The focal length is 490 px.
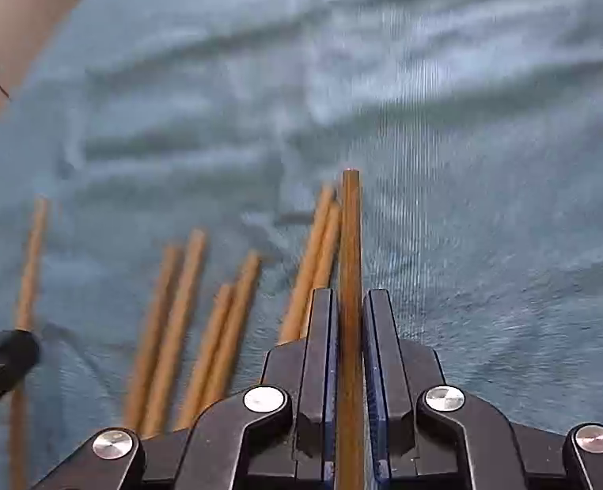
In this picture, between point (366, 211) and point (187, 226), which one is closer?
point (366, 211)

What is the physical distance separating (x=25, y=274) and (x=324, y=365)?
0.235 m

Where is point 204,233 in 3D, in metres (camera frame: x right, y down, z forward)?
(-0.045, -0.005, 0.224)

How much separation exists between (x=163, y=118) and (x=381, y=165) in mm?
144

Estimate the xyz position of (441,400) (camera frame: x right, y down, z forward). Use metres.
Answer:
(0.024, 0.028, 0.079)

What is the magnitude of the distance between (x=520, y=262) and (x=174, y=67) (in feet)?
0.813

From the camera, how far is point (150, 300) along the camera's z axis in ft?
0.714

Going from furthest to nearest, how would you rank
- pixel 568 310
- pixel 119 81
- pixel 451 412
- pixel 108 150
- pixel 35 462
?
pixel 119 81 → pixel 108 150 → pixel 35 462 → pixel 568 310 → pixel 451 412

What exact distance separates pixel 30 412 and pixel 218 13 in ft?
0.935

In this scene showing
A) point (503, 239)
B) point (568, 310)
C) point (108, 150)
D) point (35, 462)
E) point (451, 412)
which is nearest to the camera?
point (451, 412)

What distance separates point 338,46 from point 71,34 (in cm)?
29.9

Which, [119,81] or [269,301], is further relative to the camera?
[119,81]

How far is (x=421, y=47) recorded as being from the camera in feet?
0.765

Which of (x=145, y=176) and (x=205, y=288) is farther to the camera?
(x=145, y=176)

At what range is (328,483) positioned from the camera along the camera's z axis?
0.232 ft

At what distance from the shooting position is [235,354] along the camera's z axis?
19.1 centimetres

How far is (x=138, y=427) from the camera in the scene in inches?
7.40

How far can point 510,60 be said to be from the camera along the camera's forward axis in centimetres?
20.9

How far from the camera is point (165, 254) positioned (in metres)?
0.226

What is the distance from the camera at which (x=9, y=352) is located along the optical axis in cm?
18.4

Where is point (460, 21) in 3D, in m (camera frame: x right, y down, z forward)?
(0.085, -0.119, 0.233)

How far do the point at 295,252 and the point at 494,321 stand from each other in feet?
0.279

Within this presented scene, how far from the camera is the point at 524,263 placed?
0.544 feet
